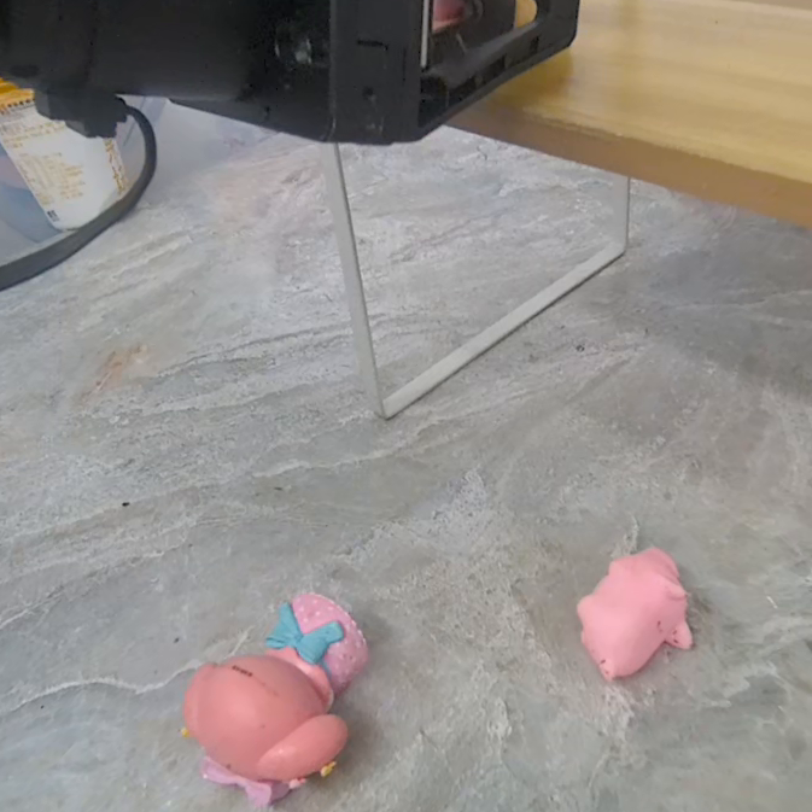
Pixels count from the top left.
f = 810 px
(1) Is the toy less than 1.9 centimetres in width? Return JSON.
Solution: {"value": false}
(2) answer left or right: which way must the toy move to be horizontally centred in the image? Return JSON.
Solution: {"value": "left"}
